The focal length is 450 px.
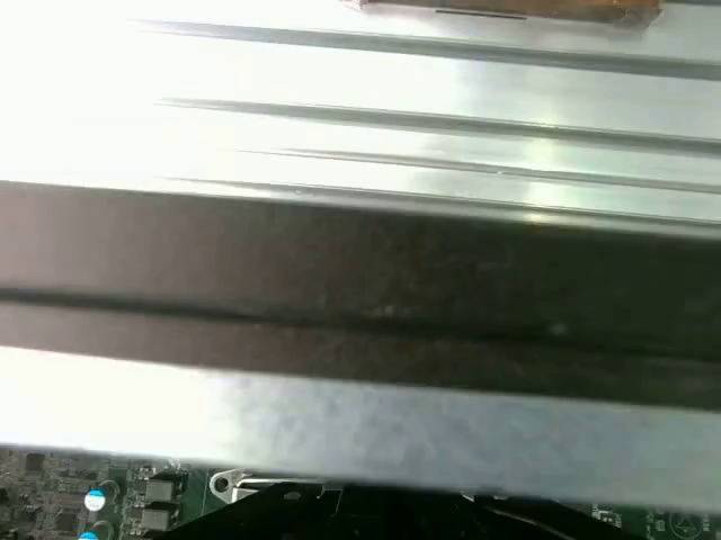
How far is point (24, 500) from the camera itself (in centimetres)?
17.3

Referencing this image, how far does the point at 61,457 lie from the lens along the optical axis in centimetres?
17.5

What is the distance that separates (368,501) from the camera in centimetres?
9.4

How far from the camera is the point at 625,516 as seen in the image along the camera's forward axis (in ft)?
0.561

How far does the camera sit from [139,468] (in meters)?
0.174
